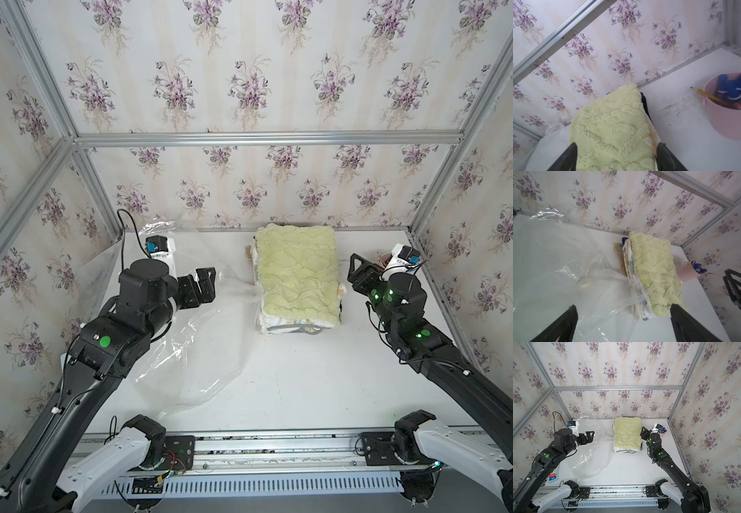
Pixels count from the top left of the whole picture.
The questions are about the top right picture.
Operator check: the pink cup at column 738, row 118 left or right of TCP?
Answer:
right
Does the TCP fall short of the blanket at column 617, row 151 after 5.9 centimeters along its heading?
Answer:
yes
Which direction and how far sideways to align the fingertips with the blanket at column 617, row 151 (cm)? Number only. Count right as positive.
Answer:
+0.6
